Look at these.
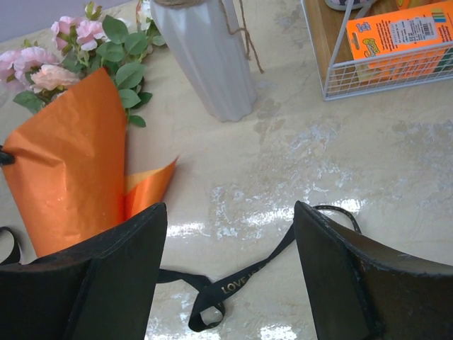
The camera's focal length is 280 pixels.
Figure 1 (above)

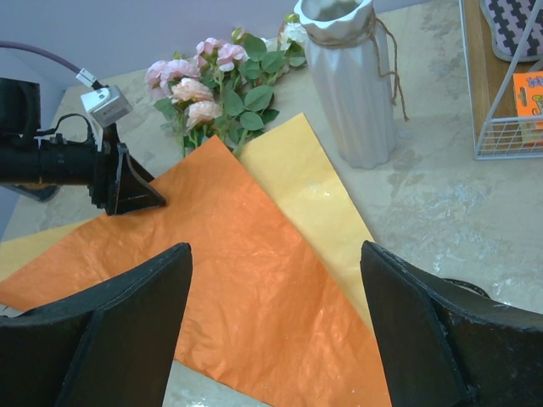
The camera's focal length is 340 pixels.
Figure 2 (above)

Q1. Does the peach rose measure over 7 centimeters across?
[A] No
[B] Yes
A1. [A] No

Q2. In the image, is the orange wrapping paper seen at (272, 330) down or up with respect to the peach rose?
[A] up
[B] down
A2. [B] down

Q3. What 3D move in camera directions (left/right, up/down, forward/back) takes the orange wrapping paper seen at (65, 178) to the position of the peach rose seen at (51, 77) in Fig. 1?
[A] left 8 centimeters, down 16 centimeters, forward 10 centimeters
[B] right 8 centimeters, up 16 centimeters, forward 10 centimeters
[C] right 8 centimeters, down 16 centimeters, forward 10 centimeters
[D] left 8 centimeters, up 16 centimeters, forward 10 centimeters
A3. [D] left 8 centimeters, up 16 centimeters, forward 10 centimeters

